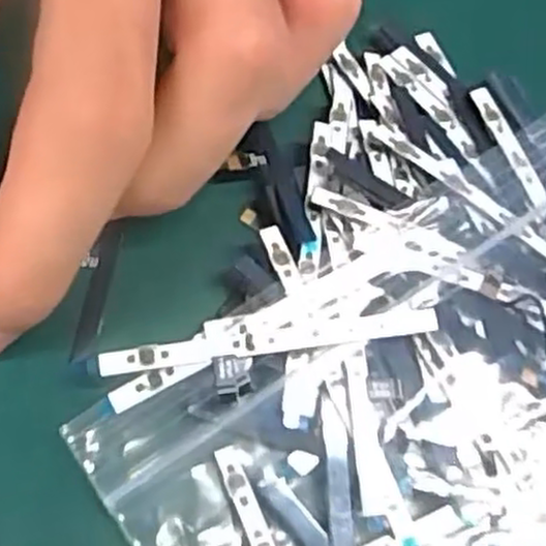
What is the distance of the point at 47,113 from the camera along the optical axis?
113 millimetres

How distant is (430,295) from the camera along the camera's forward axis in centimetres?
15.0

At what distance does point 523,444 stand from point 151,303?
0.234 feet

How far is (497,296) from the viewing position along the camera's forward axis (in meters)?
0.152

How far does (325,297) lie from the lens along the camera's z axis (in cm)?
14.7

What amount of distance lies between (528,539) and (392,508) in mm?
24

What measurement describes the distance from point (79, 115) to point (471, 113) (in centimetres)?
9.2

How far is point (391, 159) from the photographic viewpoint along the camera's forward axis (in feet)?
0.537

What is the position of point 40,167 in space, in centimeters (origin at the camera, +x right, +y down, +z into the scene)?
(-3.5, -1.6, 11.5)

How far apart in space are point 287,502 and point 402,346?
3.5cm

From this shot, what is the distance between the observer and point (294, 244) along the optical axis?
0.152 m

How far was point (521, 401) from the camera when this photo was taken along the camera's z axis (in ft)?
0.465

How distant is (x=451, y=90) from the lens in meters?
0.175

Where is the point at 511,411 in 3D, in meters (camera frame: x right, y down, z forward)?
(0.040, 0.024, 0.142)

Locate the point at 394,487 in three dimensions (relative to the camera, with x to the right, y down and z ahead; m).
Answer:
(0.020, 0.037, 0.138)

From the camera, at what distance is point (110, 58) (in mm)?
113

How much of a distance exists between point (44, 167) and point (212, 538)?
69 millimetres
